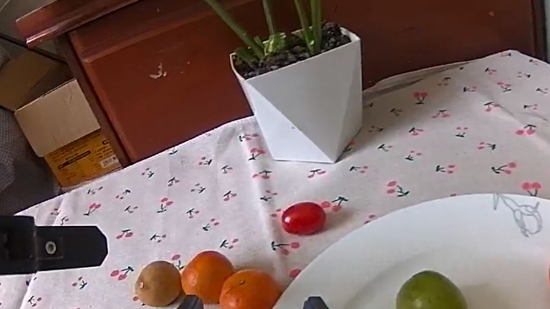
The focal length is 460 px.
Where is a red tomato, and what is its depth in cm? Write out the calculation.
Location: (303, 218)
Edge pixels: (281, 219), (326, 219)
Span in pixels = 326 - 281 = 45 px
Actual span ≈ 2.8 cm
Distance from the camera = focal length * actual span / span in pixels = 460 * 2.8 / 45 = 28.6 cm
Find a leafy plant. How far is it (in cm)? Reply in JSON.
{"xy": [305, 106], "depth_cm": 31.1}
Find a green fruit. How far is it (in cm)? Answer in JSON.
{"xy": [431, 306], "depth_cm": 17.4}
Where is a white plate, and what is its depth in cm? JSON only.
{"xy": [471, 241], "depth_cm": 21.8}
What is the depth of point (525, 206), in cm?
21.2
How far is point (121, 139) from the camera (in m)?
0.423
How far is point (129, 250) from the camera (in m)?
0.329
